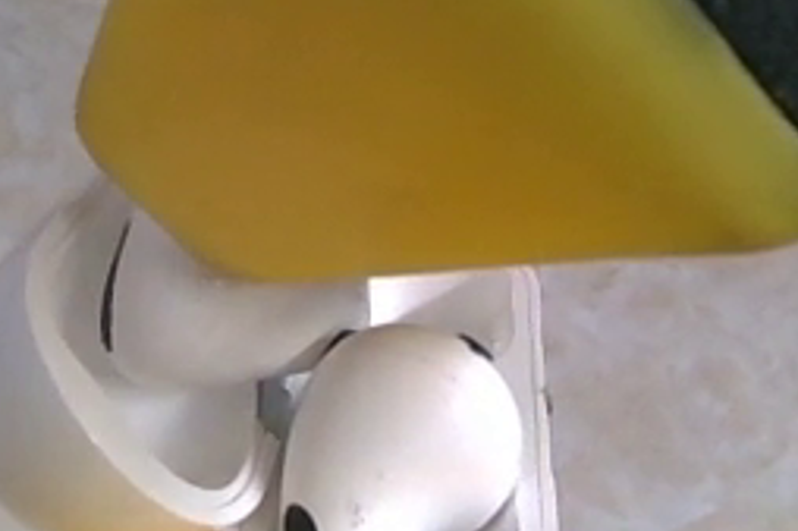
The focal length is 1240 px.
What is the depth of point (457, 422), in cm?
7.7
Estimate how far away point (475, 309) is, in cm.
10.5
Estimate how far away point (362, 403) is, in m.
0.08
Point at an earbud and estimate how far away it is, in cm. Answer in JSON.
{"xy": [406, 432], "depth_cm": 7.6}
